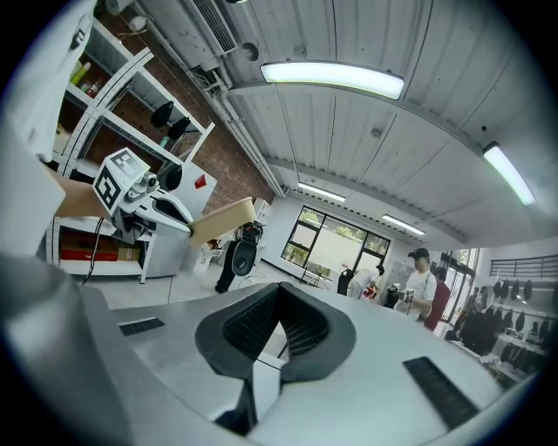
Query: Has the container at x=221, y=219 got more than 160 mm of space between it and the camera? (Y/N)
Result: Y
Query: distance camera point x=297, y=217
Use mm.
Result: 4845 mm
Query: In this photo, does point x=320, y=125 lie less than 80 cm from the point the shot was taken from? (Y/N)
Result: N
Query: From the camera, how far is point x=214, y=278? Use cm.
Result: 213.0 cm
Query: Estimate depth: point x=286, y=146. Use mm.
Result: 2616 mm
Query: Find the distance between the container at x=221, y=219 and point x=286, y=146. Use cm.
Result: 285.2 cm
